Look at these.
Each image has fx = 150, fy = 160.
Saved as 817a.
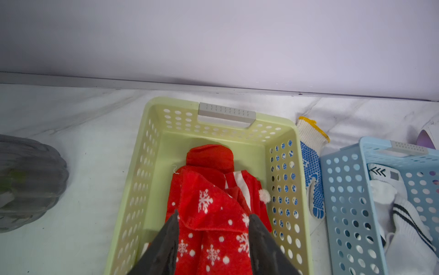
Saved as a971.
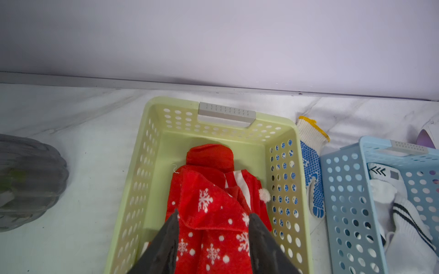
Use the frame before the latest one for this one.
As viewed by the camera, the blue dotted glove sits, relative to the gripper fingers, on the right.
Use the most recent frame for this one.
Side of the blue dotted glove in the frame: right.
